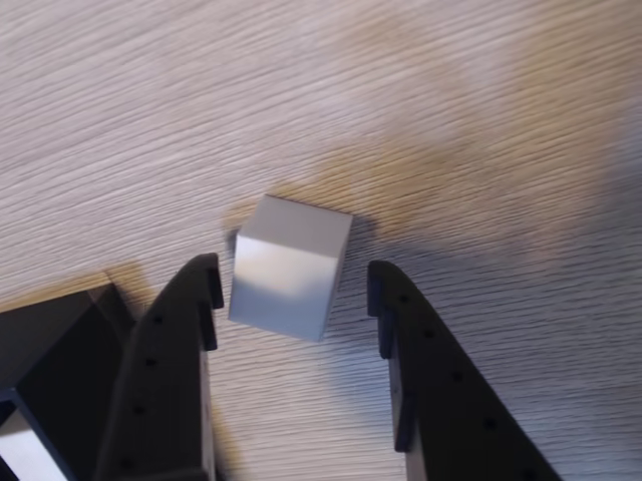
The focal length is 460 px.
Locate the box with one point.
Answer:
[49,361]

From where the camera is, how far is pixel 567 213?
11.5cm

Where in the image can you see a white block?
[291, 267]

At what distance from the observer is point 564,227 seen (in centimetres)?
11.6

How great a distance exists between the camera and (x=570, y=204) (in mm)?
114

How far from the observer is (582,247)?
11.7cm
